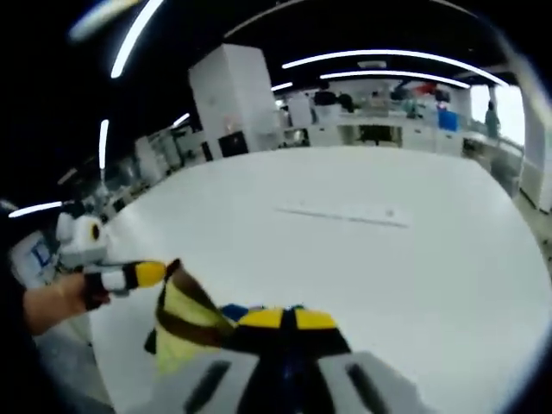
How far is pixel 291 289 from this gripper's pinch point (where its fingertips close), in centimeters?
11.8

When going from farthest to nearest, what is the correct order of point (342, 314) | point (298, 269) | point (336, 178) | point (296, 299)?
point (336, 178) → point (298, 269) → point (296, 299) → point (342, 314)

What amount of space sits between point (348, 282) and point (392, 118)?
2.975m

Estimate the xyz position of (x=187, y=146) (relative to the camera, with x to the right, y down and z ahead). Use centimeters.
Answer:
(-320.4, -259.3, 506.9)

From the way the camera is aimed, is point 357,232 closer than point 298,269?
No

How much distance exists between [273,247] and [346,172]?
1.180 ft

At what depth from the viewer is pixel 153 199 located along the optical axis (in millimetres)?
914

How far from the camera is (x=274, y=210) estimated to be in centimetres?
43.4

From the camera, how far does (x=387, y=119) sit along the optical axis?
1999 mm

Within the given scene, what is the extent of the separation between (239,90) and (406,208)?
9.402ft

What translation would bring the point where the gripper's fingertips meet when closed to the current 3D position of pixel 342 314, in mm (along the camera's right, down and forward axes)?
(60, 53, 62)

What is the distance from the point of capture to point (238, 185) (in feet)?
2.146

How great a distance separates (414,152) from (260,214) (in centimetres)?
71.8

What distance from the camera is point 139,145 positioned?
12.979ft

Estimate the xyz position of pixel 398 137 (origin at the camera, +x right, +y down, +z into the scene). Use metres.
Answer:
(1.499, -1.118, 1.814)

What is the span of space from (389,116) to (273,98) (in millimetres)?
2179

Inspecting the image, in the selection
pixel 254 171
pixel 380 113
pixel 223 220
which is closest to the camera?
pixel 223 220

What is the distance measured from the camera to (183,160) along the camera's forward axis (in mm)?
5346

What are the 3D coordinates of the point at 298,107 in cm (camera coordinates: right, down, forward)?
(20.1, -150.8, 200.2)

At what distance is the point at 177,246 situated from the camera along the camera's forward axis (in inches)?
15.85

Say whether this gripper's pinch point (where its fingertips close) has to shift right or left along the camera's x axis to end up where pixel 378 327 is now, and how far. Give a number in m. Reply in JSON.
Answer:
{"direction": "right", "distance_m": 0.097}

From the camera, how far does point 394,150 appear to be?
25.89 inches

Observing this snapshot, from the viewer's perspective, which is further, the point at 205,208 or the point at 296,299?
the point at 205,208

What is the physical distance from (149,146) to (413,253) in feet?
21.589

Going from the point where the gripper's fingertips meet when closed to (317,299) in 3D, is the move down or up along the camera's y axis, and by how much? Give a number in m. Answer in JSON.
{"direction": "down", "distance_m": 0.042}

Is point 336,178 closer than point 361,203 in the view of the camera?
No

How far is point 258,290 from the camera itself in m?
0.250
